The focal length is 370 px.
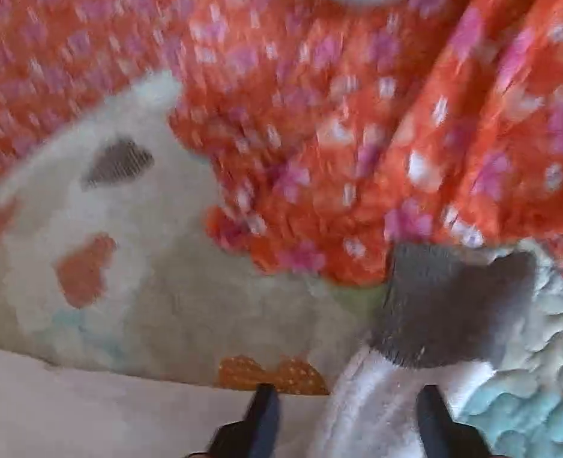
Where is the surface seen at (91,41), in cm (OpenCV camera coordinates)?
(-25.0, -24.8, 38.5)

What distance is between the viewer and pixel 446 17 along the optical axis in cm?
21.2

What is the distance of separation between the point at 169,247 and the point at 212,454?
19.1cm

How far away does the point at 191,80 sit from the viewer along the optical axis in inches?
13.39

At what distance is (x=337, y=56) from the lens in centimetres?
27.4

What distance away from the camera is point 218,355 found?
195 mm

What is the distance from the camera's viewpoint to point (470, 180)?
0.20 metres

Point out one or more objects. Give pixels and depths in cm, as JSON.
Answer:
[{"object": "orange flowered cloth", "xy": [532, 92], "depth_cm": 17.1}]

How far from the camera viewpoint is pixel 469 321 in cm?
16.6

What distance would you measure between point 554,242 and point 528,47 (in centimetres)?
12.1

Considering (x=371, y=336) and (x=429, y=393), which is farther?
(x=371, y=336)

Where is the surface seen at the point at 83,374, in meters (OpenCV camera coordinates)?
(-0.134, 0.085, 0.203)

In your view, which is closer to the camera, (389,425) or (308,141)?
(389,425)

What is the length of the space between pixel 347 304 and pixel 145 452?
0.462 feet

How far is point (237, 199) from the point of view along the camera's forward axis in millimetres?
247

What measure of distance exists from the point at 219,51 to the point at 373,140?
0.21 meters

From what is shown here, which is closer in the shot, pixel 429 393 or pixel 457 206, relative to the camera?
pixel 429 393

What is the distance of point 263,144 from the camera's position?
10.65 inches
